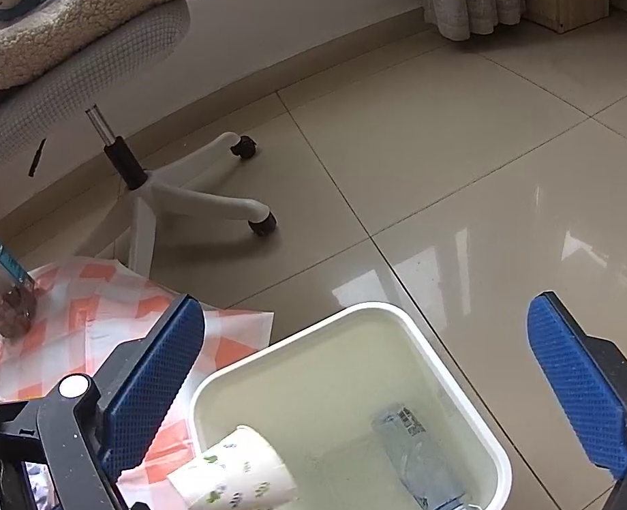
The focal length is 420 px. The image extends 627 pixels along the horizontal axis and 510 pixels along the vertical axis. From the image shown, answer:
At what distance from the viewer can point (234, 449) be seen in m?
0.292

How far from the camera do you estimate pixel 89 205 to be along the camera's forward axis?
1.259m

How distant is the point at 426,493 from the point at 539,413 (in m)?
0.194

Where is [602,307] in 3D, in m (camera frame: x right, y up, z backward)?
(0.441, -0.101, -0.540)

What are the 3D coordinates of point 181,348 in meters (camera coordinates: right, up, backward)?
(-0.035, -0.026, -0.107)

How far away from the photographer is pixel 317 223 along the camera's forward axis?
862 millimetres

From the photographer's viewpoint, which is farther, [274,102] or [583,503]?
[274,102]

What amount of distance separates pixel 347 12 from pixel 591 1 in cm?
85.1

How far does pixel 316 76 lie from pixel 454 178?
706 mm

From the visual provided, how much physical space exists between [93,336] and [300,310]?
37.2 centimetres

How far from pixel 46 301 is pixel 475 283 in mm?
687

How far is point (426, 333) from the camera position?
0.635m

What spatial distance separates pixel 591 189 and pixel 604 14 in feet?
3.013

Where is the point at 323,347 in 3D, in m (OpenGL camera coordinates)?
(0.008, -0.088, -0.395)

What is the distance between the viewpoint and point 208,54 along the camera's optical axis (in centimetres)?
118.9

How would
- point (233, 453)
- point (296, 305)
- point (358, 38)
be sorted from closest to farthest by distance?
point (233, 453) → point (296, 305) → point (358, 38)

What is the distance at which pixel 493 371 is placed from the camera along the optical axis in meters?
0.559

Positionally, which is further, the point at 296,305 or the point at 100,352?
the point at 296,305

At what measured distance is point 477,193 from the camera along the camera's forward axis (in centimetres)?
76.9

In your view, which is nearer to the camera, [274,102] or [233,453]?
[233,453]

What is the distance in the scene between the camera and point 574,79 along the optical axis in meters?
0.887

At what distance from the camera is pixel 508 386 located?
537 millimetres

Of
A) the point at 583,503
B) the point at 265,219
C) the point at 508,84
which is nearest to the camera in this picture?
the point at 583,503
